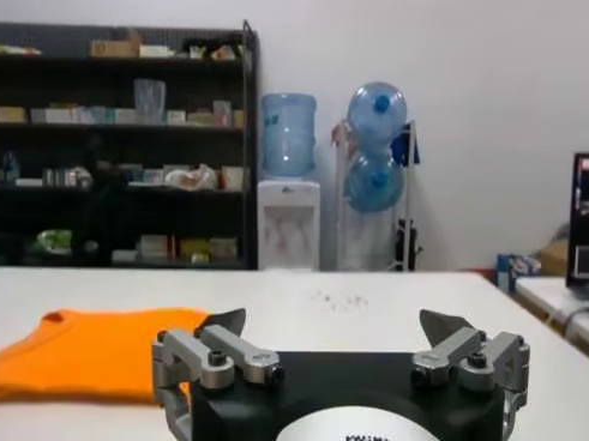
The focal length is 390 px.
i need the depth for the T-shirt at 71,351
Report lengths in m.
around 0.51 m
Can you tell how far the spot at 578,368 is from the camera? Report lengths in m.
around 0.47 m
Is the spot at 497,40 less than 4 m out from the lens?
yes
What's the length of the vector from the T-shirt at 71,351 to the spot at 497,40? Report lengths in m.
around 2.36 m
